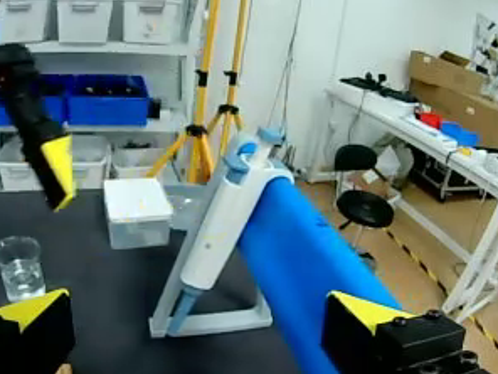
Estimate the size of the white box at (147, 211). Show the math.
Real span: about 10.2 cm
Edge pixels: (109, 215), (171, 210)
Apparent span = sqrt((171 - 109)^2 + (215 - 210)^2) = 62 px
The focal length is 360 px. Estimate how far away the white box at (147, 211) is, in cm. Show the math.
Depth = focal length * real span / apparent span = 360 * 10.2 / 62 = 59.2 cm
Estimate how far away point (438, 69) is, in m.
2.50
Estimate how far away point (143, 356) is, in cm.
39.0
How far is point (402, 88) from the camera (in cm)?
290.0
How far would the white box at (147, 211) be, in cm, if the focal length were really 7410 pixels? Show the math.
Depth = focal length * real span / apparent span = 7410 * 10.2 / 62 = 1219.1 cm
